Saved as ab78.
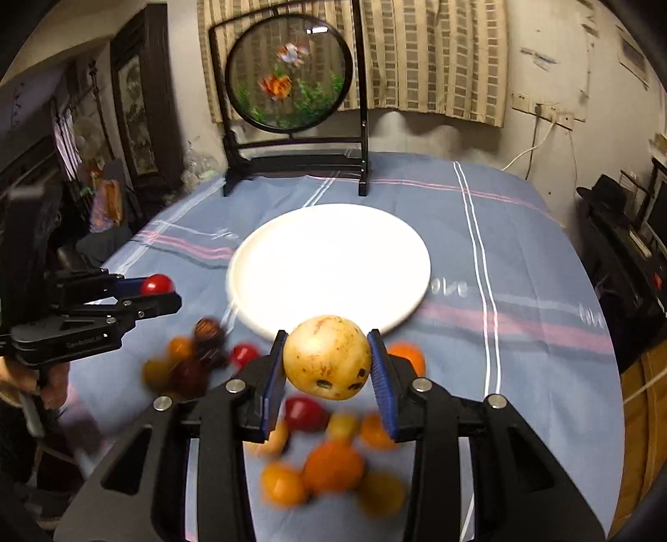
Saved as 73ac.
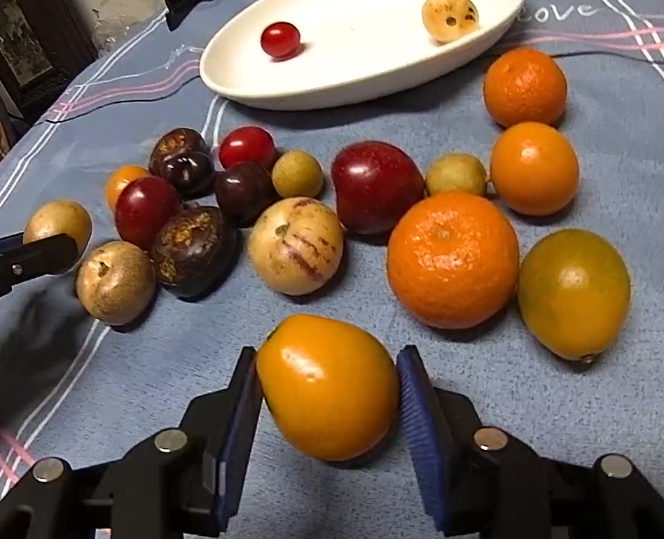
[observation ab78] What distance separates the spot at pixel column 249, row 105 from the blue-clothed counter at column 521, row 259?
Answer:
I get 63.2 cm.
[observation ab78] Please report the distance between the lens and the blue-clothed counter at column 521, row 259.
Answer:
Somewhere near 31.4 cm.
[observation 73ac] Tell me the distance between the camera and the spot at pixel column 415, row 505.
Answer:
The depth is 11.5 cm.
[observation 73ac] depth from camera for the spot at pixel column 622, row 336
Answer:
Looks like 12.3 cm.
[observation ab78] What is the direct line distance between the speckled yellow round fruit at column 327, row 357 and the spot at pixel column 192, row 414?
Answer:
5.3 cm
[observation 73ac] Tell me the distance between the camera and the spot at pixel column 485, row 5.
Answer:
Its depth is about 27.0 cm.
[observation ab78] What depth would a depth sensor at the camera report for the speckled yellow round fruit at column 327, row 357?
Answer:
Estimated at 9.2 cm.
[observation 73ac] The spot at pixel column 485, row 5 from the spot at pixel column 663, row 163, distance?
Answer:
Around 19.5 cm.
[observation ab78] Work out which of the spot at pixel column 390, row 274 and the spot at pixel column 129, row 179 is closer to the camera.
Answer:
The spot at pixel column 390, row 274 is closer to the camera.
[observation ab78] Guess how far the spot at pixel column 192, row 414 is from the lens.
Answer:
The spot at pixel column 192, row 414 sits about 6.0 cm away.
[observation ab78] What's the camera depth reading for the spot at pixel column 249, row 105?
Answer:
The depth is 48.5 cm.
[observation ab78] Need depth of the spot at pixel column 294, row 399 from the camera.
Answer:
Roughly 19.3 cm.
